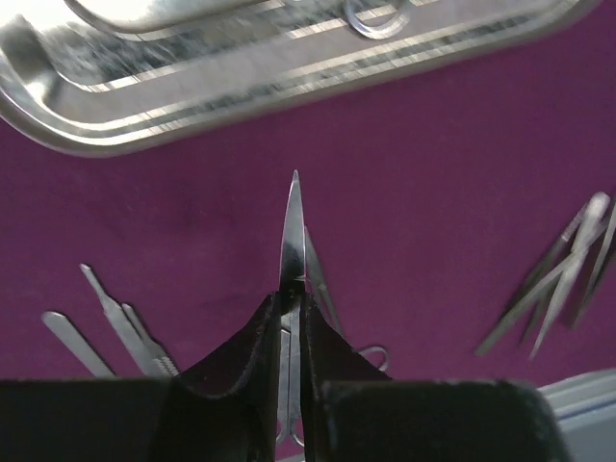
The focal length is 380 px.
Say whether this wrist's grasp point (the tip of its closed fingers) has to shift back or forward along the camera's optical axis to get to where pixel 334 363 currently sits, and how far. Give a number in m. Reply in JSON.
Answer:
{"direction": "back", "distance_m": 0.069}

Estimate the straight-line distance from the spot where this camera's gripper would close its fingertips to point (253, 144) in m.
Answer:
0.070

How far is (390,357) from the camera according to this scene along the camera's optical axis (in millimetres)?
267

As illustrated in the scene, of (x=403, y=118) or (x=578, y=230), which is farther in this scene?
(x=578, y=230)

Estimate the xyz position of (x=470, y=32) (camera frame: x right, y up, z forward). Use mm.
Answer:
(65, 84, 155)

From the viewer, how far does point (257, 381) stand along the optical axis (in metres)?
0.069

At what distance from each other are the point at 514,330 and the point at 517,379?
6.7 cm

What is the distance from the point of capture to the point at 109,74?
14.3cm

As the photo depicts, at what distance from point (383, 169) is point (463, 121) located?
44mm

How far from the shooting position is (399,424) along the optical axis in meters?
0.031

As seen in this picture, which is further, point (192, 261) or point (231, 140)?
point (192, 261)

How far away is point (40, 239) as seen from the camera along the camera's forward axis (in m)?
0.176

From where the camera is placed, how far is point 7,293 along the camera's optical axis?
0.189 meters

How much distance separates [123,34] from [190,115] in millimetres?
36

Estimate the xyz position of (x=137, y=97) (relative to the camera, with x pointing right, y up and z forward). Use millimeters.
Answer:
(-71, 54, 148)

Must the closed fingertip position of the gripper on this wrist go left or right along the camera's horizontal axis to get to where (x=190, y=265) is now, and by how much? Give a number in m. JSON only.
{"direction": "left", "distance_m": 0.057}

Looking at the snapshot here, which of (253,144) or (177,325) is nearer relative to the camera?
(253,144)

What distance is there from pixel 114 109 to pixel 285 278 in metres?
0.097

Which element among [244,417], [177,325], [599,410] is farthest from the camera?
[599,410]

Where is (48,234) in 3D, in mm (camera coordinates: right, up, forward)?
(-126, 0, 175)

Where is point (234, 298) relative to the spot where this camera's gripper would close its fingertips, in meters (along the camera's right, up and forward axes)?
(-0.038, -0.013, 0.066)

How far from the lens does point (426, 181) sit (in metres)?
0.193

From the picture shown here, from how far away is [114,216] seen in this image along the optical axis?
6.91 inches

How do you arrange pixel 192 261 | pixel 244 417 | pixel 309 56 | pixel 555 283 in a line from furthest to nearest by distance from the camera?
pixel 555 283 > pixel 192 261 > pixel 309 56 > pixel 244 417

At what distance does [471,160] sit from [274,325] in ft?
0.456

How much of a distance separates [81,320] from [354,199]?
163 mm

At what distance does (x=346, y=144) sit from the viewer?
0.576 ft
